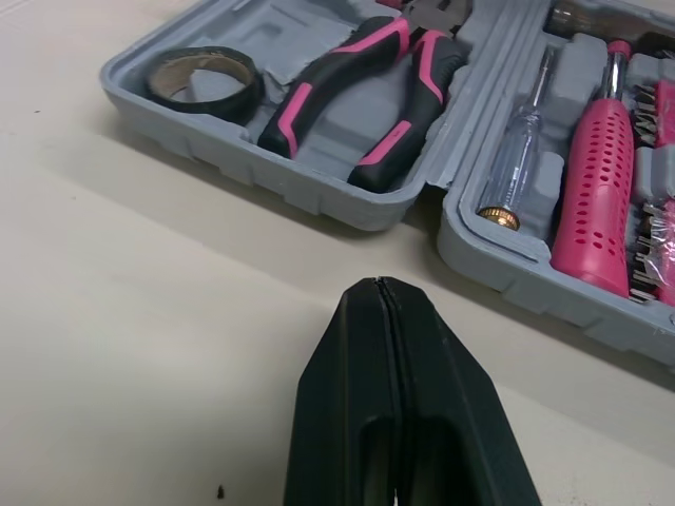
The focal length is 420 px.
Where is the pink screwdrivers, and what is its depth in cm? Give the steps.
Position in the image: (595, 178)
Edge pixels: (569, 167), (632, 169)
Span in the image = sqrt((632 - 569)^2 + (169 - 167)^2) = 63 px
Physical span ≈ 2.1 cm
Depth = focal length * physical span / span in the image = 420 * 2.1 / 63 = 14.0 cm
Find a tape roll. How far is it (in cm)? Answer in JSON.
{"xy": [207, 102], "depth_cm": 14.2}
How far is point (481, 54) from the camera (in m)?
0.178
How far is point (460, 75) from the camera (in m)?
0.168
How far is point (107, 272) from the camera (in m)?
0.119
